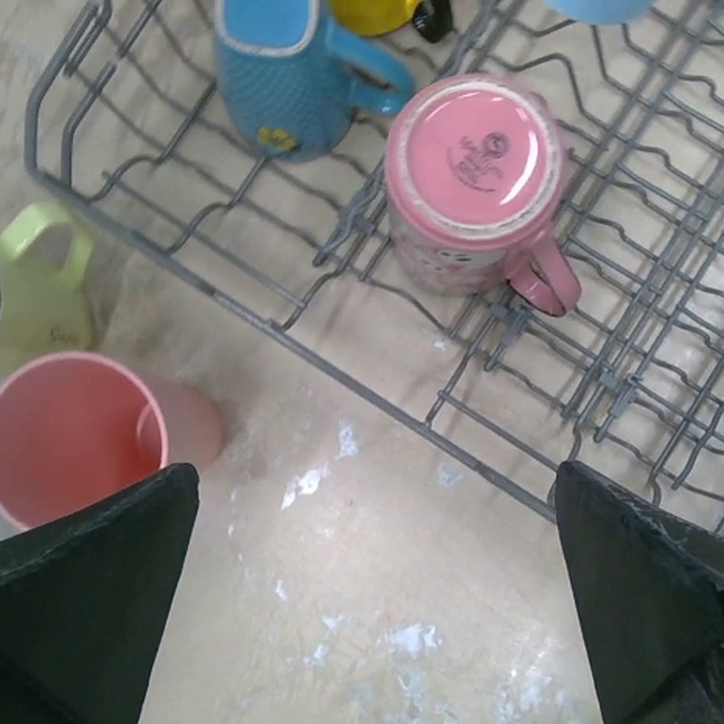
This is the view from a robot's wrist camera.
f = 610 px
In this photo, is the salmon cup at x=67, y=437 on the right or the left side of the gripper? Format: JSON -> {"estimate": "left"}
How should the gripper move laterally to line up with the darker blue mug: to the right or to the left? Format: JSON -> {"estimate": "left"}
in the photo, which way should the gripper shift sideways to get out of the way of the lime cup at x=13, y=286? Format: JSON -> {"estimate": "right"}
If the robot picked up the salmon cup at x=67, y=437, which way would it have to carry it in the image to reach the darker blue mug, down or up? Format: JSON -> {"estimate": "up"}
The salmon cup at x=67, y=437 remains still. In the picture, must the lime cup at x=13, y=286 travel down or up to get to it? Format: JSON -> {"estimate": "down"}
